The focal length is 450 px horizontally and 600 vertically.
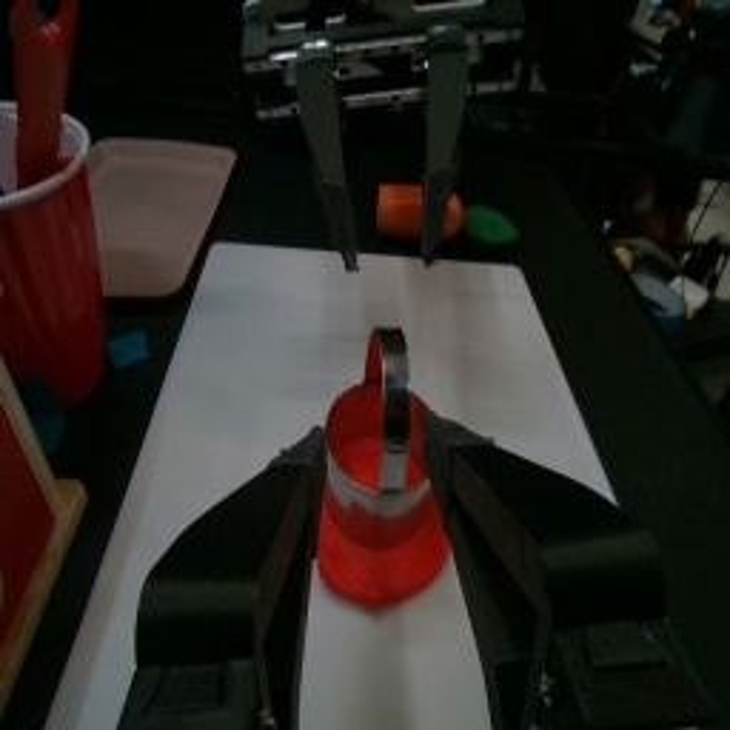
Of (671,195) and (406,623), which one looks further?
(671,195)

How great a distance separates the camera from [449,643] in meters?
0.196

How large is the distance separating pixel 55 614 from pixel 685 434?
0.357 meters

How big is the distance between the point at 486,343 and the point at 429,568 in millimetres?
152

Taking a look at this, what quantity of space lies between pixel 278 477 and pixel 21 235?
0.566 feet

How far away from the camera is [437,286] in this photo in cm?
36.1

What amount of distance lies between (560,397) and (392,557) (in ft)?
0.502

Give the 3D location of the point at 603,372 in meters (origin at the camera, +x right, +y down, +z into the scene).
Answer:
(0.169, 0.004, 0.315)

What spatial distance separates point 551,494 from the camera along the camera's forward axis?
0.088 meters

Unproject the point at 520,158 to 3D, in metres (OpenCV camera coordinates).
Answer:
(0.190, -0.190, 0.542)

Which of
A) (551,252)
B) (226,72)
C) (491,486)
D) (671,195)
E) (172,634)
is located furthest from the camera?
(671,195)

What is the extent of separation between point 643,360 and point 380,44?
25.4 centimetres

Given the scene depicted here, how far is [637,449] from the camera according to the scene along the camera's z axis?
10.77 inches

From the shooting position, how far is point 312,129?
0.220 meters

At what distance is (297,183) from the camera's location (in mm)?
455

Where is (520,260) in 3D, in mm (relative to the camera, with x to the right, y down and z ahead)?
(138, -70, 397)

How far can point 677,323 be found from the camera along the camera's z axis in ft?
2.086

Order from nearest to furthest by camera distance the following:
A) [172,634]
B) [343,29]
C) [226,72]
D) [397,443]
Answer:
[172,634]
[397,443]
[343,29]
[226,72]

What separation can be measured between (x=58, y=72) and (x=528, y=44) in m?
0.664

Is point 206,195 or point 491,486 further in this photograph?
point 206,195

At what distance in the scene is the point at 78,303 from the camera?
0.236m

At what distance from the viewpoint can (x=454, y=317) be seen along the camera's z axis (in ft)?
1.108

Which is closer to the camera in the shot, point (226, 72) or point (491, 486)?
point (491, 486)
